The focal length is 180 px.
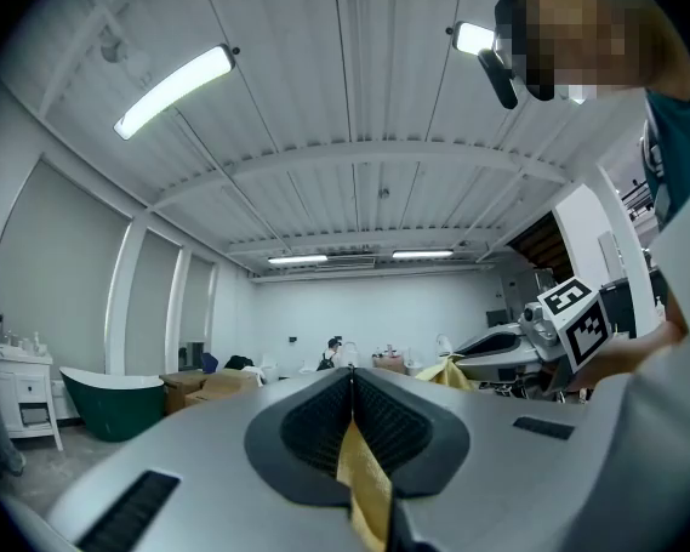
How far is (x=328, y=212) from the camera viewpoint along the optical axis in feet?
9.130

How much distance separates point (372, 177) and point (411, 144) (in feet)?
2.148

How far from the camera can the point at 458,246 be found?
3646mm

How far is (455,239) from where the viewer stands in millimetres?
3176

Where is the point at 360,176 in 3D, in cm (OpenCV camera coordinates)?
(18.3, -122.1, 207.2)

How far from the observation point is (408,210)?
2.734 meters

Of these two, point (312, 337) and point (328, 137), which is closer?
point (328, 137)

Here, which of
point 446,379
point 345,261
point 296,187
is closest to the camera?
point 446,379

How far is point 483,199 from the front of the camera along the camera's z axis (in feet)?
7.550

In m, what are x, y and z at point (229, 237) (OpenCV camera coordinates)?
(-2.331, -0.781, 3.351)

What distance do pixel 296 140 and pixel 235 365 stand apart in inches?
149.45

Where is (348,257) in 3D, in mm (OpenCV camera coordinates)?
(78, -405, 4030)

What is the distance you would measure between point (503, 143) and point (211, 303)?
5351 millimetres

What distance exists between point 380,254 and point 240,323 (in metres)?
3.723

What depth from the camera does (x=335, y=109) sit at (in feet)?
4.071

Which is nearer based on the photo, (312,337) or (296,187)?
(296,187)

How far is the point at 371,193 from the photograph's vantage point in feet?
7.785

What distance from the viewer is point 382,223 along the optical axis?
313.5cm

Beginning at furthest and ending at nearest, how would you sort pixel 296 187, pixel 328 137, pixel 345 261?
pixel 345 261, pixel 296 187, pixel 328 137

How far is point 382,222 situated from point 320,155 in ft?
5.830

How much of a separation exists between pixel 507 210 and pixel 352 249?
3.223m

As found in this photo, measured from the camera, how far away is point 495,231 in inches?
122.18

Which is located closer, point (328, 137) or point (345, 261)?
point (328, 137)
